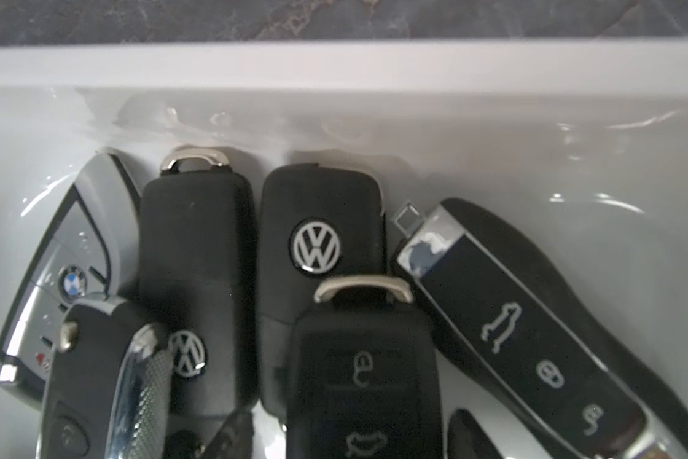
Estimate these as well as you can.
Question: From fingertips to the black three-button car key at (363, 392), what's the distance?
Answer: Roughly 0.016 metres.

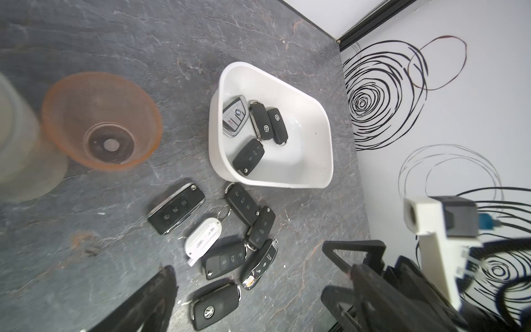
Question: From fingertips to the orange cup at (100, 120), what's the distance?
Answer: Roughly 0.227 metres.

